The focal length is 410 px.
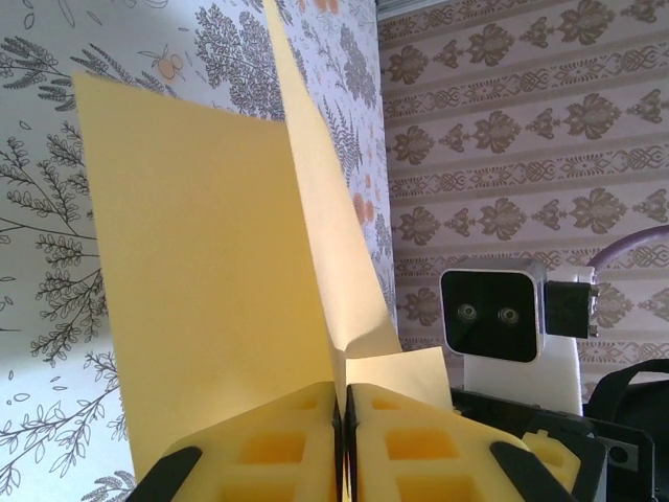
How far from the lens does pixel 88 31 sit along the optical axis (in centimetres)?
18.6

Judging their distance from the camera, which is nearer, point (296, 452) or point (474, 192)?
point (296, 452)

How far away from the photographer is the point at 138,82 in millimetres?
210

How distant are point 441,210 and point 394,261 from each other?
0.121m

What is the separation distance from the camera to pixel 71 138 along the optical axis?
0.176m

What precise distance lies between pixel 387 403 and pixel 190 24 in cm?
25.8

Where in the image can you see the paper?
[209, 261]

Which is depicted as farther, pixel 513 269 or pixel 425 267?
pixel 425 267

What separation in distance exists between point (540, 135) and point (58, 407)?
0.673 metres

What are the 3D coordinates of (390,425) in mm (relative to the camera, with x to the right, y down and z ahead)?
(9, 30, 70)

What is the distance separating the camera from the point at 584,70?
598mm

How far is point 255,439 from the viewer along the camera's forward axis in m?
0.069

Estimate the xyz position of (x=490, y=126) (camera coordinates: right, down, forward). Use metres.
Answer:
(0.247, -0.203, 0.655)

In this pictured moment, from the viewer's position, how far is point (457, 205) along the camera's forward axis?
2.229ft

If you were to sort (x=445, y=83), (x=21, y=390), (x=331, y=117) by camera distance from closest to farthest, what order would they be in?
(x=21, y=390) → (x=331, y=117) → (x=445, y=83)

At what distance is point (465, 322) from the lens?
0.183 metres

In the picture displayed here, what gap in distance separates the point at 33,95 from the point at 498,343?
0.218 metres

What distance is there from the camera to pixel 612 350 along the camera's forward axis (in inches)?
23.14
